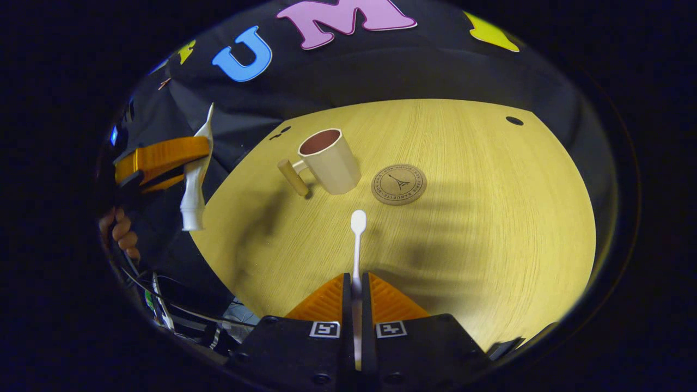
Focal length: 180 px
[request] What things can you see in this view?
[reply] I can see a mug, a round coaster, a white toothbrush, a white tube held by an orange gripper, a wooden table and colourful letters on a dark backdrop.
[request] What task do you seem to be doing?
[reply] I seem to be handling a toothbrush at a table, while another gripper holds a white tube.
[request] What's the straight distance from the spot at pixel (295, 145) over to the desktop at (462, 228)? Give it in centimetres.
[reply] 53.7 cm.
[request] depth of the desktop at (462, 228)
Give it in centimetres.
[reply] 18.3 cm.
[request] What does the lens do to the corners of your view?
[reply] It leaves them dark.
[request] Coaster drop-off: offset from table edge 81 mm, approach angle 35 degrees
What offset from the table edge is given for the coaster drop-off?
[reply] 81 mm
